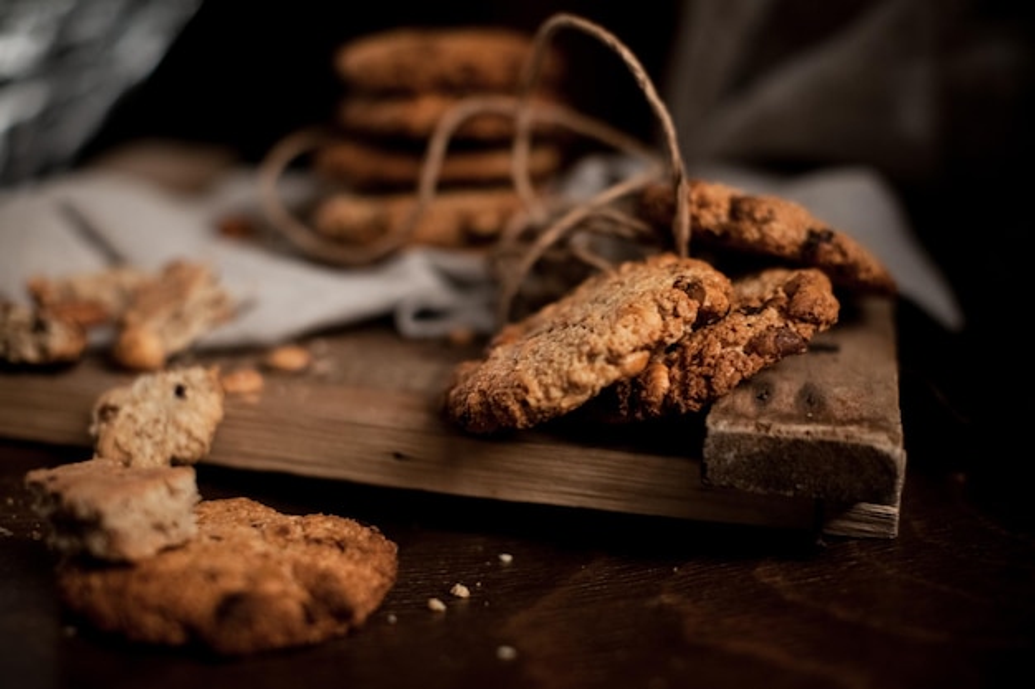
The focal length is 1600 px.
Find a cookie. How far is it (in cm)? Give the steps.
Position in the image: (240, 584)
Edges: (62, 600), (395, 564)
Size in pixels = √((395 - 62)² + (600 - 564)²) = 335 px
True size ≈ 6.8 cm
Depth = focal length · true size / size in pixels = 1600 · 6.8 / 335 = 32.5 cm
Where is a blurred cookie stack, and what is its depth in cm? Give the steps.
Position in the image: (409, 123)
Edges: (319, 232), (531, 47)
Size in pixels = √((531 - 319)² + (232 - 47)²) = 281 px
True size ≈ 9.1 cm
Depth = focal length · true size / size in pixels = 1600 · 9.1 / 281 = 51.8 cm
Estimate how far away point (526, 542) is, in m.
0.368
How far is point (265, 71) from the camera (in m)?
0.709
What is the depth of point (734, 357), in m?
0.354
